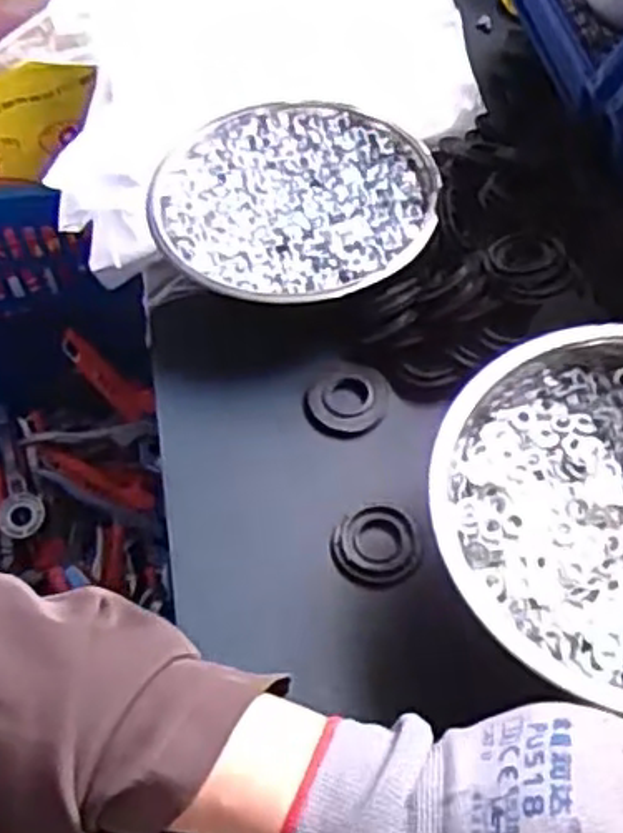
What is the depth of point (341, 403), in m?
0.532
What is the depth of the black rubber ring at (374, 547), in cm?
47.6
